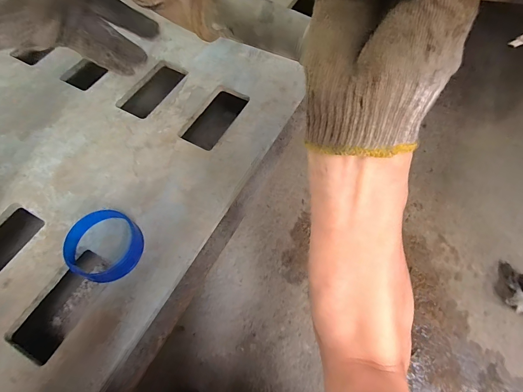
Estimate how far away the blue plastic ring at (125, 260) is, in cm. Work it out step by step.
Edges: (62, 247), (144, 247)
Actual size ≈ 8.9 cm
Apparent size = 144 - 62 = 82 px
Focal length ≈ 310 px
Depth = focal length · actual size / apparent size = 310 · 8.9 / 82 = 33.6 cm
